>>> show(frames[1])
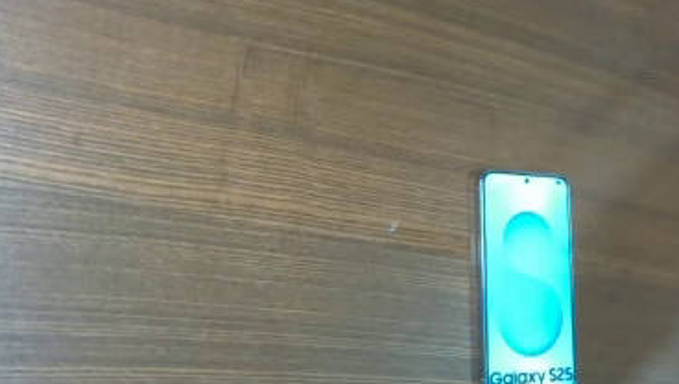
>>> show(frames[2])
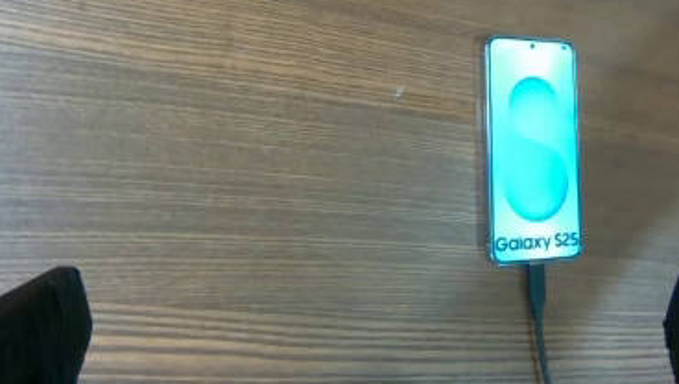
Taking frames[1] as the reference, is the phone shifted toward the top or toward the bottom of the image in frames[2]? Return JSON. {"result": "toward the top"}
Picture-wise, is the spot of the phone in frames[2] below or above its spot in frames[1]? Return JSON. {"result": "above"}
